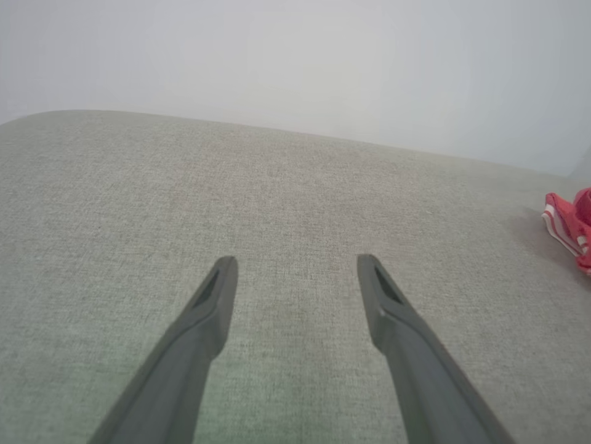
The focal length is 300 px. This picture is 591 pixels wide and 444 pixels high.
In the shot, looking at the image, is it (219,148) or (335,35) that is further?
(335,35)

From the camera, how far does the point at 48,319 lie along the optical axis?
149mm

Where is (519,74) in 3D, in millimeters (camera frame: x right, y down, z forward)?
(398, -263, 504)

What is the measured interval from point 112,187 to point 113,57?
1.297ft

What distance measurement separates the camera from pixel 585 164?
0.62 metres

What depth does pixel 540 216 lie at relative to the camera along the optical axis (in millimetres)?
270

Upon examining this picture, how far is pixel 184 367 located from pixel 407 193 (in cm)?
24.7

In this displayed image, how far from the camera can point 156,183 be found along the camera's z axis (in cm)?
24.2

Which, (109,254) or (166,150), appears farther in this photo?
(166,150)

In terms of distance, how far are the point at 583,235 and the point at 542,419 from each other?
0.14 meters

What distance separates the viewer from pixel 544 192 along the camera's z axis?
1.047 ft

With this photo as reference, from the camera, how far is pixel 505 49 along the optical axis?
1.571 ft

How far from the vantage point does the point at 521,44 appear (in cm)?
47.3

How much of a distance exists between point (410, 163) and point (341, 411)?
264 millimetres

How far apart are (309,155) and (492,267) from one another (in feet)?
0.64

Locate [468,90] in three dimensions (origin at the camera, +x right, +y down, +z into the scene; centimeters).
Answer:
(31.4, -24.0, 52.5)

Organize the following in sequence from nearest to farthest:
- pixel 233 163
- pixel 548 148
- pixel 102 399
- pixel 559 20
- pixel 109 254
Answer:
pixel 102 399 → pixel 109 254 → pixel 233 163 → pixel 559 20 → pixel 548 148

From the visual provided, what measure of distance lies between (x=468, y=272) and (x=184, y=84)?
0.53 metres

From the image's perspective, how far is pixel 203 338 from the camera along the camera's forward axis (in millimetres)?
74

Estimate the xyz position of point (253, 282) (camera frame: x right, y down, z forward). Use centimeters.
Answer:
(-2.4, 3.5, 17.7)

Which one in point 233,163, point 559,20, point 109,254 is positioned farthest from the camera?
point 559,20

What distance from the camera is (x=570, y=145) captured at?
0.59m

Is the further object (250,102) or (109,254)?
(250,102)
